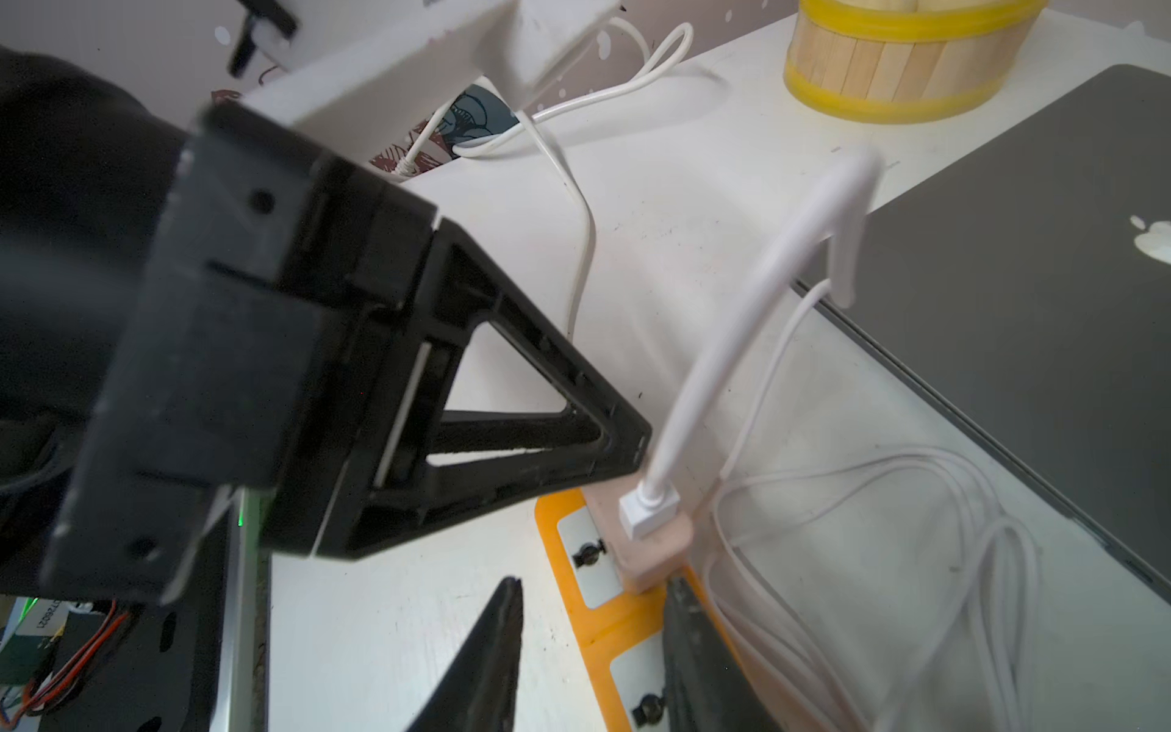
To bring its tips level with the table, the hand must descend 9 centimetres.
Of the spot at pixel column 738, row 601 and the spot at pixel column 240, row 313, the spot at pixel column 240, row 313 is higher.
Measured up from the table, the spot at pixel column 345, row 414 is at 14 centimetres.
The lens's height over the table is 20 centimetres.
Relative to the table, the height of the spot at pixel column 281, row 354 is 16 centimetres.
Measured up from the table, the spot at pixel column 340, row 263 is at 16 centimetres.
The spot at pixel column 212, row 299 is 17 centimetres above the table.
